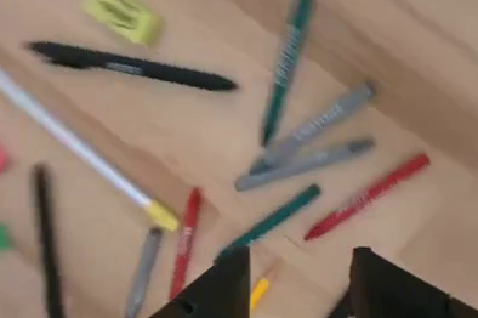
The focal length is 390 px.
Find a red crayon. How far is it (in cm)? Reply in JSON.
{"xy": [411, 166], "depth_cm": 22.3}
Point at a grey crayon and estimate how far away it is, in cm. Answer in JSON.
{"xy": [347, 151], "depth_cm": 23.0}
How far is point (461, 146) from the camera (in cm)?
21.7
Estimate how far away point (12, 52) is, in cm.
26.7
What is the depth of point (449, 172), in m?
0.222
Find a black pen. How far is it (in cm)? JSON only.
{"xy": [64, 55], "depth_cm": 25.3}
